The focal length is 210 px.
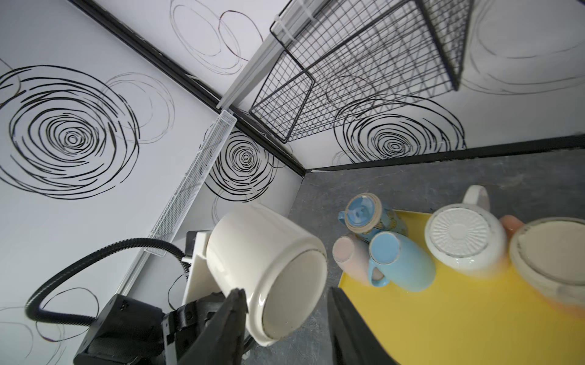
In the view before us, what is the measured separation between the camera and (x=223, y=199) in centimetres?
76.0

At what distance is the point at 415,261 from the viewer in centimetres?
34.6

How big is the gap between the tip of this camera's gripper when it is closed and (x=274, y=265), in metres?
0.045

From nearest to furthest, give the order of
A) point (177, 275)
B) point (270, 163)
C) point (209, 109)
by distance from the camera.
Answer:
point (177, 275) → point (209, 109) → point (270, 163)

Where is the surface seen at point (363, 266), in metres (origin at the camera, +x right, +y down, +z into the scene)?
(0.153, 0.156, 0.400)

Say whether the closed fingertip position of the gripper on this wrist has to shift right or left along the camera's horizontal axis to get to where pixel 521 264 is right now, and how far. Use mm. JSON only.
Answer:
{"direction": "right", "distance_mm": 276}

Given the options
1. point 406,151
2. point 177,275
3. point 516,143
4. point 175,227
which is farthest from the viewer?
point 177,275

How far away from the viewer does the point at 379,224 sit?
1.271ft

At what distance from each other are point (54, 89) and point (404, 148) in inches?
36.69

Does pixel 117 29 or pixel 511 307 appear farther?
pixel 117 29

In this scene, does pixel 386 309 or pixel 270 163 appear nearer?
pixel 386 309

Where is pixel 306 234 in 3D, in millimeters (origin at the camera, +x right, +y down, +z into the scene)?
(15, 38, 157)

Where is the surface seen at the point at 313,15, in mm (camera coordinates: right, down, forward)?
(44, -252, 330)

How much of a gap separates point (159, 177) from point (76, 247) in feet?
0.848

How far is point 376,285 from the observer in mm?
418

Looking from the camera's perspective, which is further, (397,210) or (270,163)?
(270,163)

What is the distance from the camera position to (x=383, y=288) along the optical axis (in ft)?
1.391

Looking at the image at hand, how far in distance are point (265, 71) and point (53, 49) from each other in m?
0.567

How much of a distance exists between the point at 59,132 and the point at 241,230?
68.4cm

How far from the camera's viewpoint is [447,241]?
1.003 feet

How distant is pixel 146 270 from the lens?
2.037ft

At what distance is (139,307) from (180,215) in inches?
15.23

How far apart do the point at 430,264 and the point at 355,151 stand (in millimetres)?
376

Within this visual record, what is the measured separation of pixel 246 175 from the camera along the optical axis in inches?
31.84

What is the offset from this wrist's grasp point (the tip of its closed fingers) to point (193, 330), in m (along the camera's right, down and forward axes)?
(-0.099, 0.101, 0.128)

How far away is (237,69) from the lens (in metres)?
0.565

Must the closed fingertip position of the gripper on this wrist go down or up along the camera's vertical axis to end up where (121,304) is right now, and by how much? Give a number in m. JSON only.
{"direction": "down", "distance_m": 0.084}
